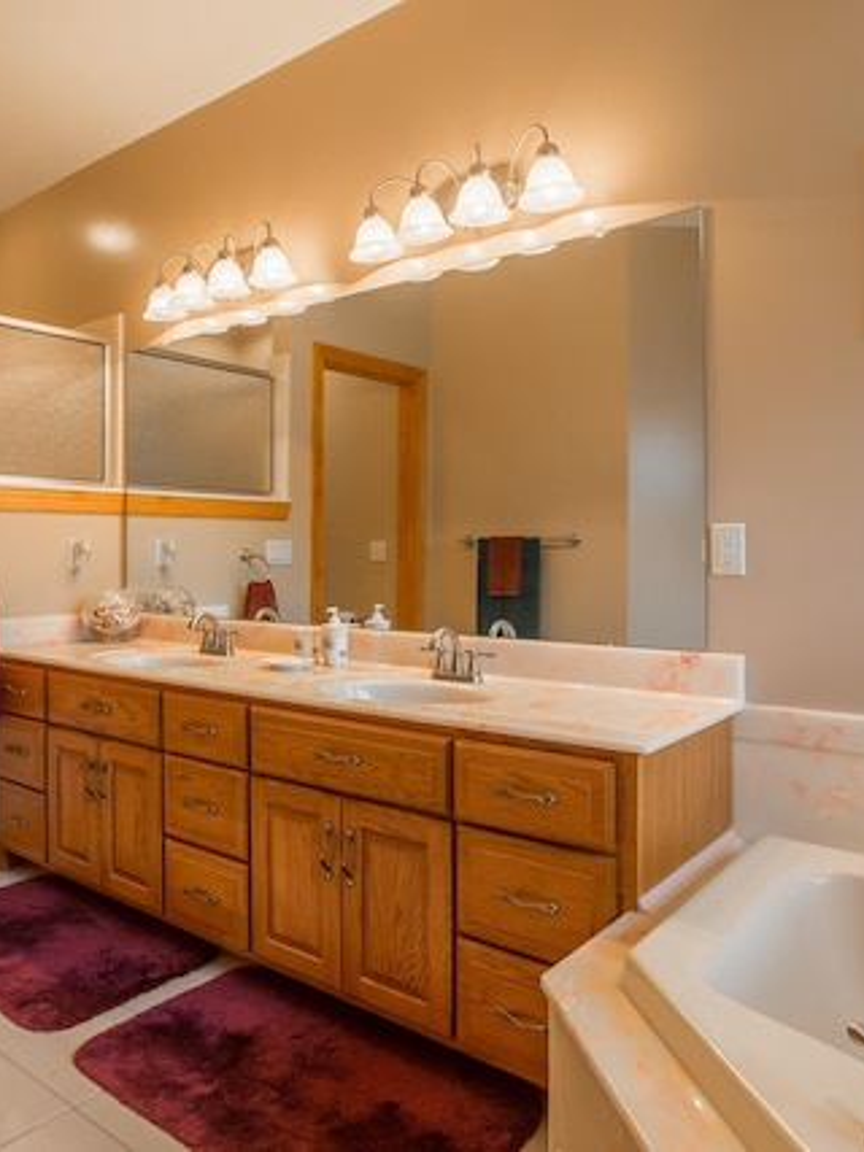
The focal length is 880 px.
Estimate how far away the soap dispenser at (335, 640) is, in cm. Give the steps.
Edges: (336, 607), (337, 667)
Physical size ≈ 17.1 cm
Apparent size = √((337 − 336)² + (667 − 607)²) = 60 px
Depth = focal length × physical size ÷ apparent size = 880 × 17.1 ÷ 60 = 250.8 cm
